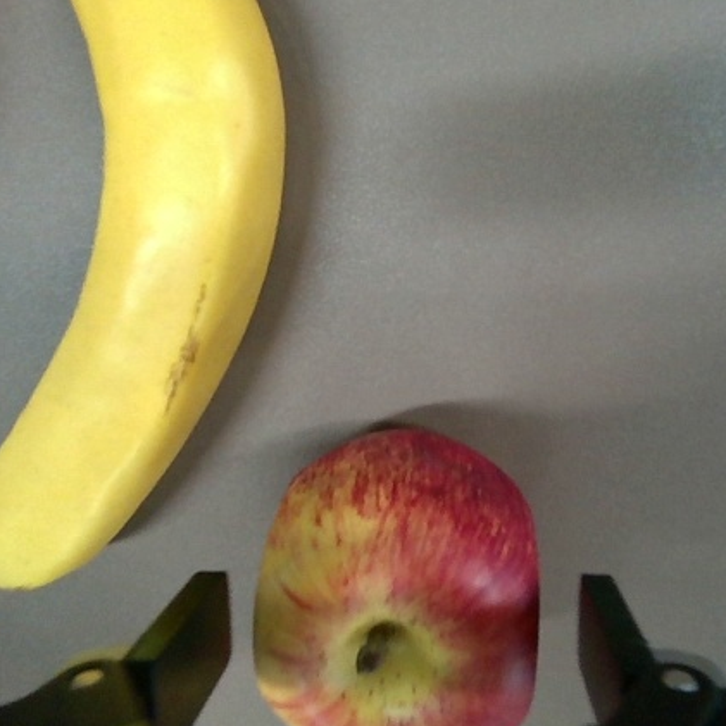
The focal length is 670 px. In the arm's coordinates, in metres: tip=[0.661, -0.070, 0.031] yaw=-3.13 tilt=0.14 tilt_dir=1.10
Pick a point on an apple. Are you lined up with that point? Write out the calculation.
Apple: at (399, 607)
Going straight down, the gripper lands at: (403, 617)
Offset right in the image ≈ 0.004 m
Offset up in the image ≈ 0.021 m
Image right, in the arm's axes = (cos(yaw), sin(yaw)) = (cos(-3.13), sin(-3.13)) = (-1.000, -0.012)
Image up, in the arm's axes = (-sin(yaw), cos(yaw)) = (0.012, -1.000)
Move = offset right × image right + offset up × image up = 0.004 × (-1.000, -0.012) + 0.021 × (0.012, -1.000) = (-0.004, -0.021) m
New position = tip + move = (0.661, -0.070) + (-0.004, -0.021) = (0.657, -0.091) m
Length of the move = √((-0.004)² + (-0.021)²) = 0.021 m
Lined up (within 0.02 m)? 0.021 ≥ 0.02, so no
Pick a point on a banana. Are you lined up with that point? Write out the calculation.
Banana: at (138, 271)
Going straight down, the gripper lands at: (403, 617)
Offset right in the image ≈ -0.054 m
Offset up in the image ≈ 0.086 m
Image right, in the arm's axes = (cos(yaw), sin(yaw)) = (cos(-3.13), sin(-3.13)) = (-1.000, -0.012)
Image up, in the arm's axes = (-sin(yaw), cos(yaw)) = (0.012, -1.000)
Move = offset right × image right + offset up × image up = -0.054 × (-1.000, -0.012) + 0.086 × (0.012, -1.000) = (0.055, -0.085) m
New position = tip + move = (0.661, -0.070) + (0.055, -0.085) = (0.716, -0.155) m
Length of the move = √(0.055² + (-0.085)²) = 0.101 m
Lined up (within 0.02 m)? 0.101 ≥ 0.02, so no
